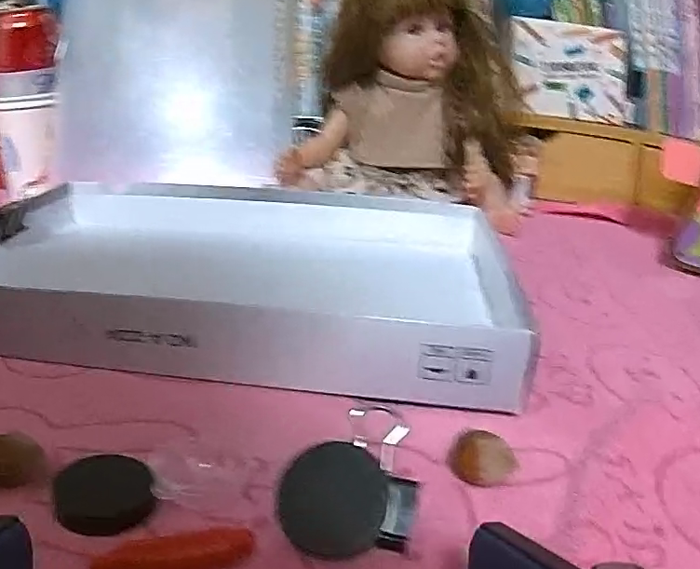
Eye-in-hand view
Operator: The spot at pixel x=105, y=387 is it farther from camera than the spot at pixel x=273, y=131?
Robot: no
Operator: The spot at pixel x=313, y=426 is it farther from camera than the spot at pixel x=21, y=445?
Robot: yes
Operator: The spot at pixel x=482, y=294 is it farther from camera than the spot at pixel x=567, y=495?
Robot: yes
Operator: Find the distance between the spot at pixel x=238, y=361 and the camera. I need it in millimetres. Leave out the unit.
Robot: 276
